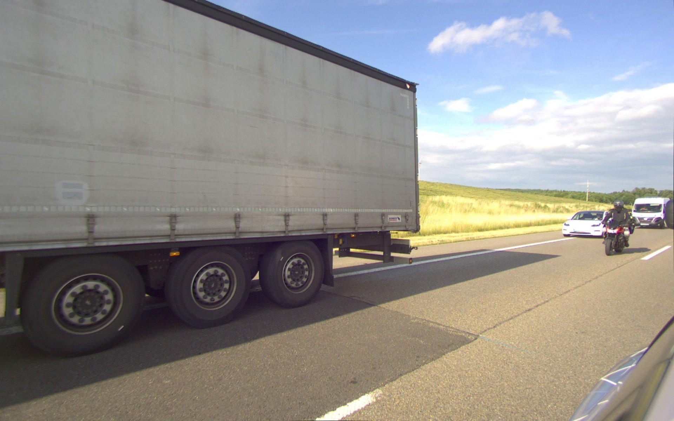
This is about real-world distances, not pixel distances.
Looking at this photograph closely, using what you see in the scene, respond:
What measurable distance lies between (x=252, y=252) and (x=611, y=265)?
938 cm

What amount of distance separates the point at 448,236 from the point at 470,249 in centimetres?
645

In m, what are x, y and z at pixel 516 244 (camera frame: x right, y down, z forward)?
(7.73, 1.52, 14.64)

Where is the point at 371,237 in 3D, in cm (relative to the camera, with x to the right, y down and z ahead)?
(77, 59, 698)

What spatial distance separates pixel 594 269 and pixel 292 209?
774 cm

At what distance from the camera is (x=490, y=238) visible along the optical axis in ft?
57.0

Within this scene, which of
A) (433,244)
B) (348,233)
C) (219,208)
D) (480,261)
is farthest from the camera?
(433,244)

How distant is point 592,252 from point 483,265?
553cm

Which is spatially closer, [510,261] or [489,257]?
[510,261]

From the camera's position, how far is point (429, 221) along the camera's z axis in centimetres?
2504

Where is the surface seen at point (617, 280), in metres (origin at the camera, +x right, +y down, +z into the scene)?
(5.81, 1.46, 7.12)

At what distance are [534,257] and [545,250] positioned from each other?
2260 mm

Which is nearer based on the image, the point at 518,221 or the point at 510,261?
the point at 510,261

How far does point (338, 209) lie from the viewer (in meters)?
5.68

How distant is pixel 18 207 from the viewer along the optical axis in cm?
313

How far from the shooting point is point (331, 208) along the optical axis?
5.57m

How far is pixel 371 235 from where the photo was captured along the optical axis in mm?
6949

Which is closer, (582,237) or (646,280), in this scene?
(646,280)

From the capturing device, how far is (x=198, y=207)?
4186 millimetres

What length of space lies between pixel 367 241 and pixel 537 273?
13.7 feet

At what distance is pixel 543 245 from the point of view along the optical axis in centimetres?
1398

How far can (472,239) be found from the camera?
674 inches

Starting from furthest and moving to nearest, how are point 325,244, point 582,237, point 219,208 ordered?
point 582,237 > point 325,244 > point 219,208
